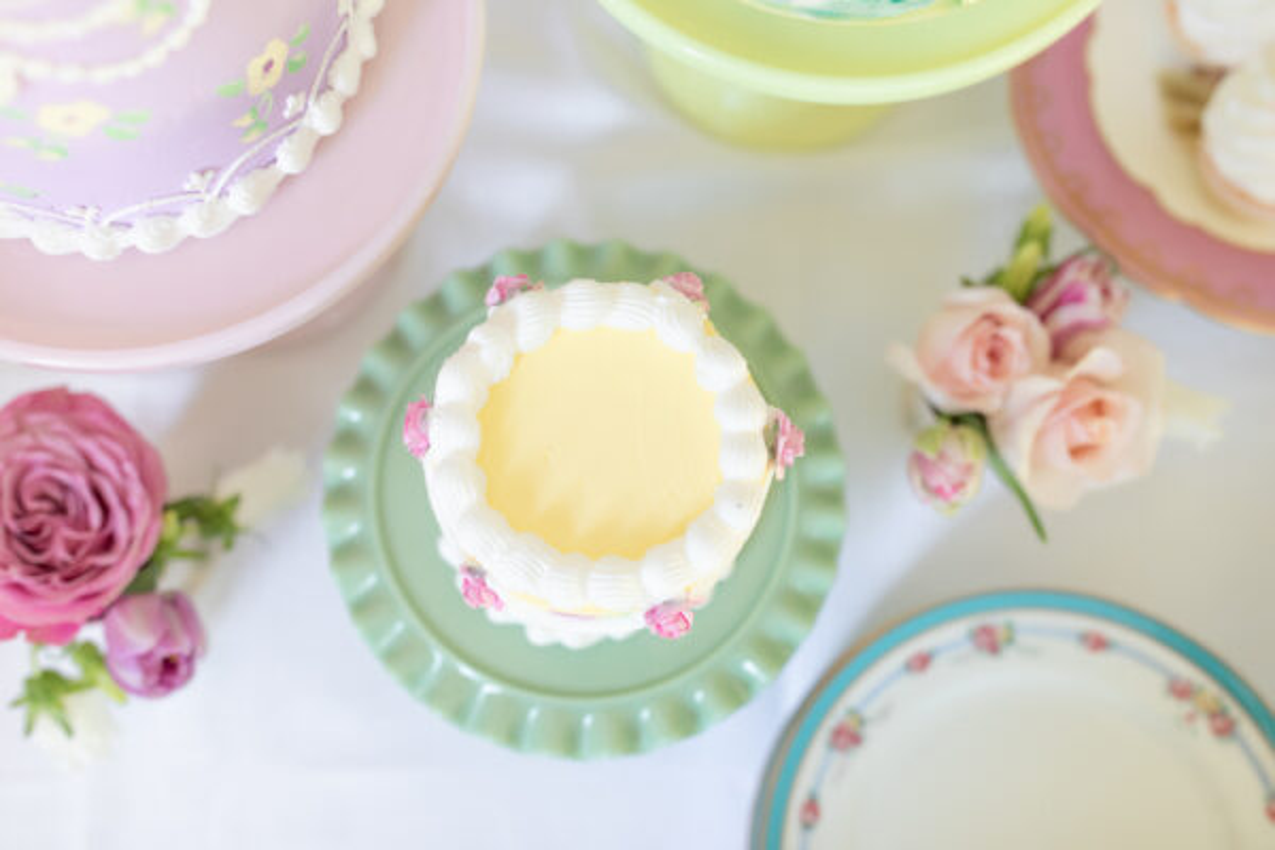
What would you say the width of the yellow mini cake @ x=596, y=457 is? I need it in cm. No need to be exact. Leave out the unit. 13
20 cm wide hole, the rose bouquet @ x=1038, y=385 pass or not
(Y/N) Y
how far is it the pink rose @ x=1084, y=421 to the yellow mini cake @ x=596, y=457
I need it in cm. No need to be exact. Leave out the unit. 20
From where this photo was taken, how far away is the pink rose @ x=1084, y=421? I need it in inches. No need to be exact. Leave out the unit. 27
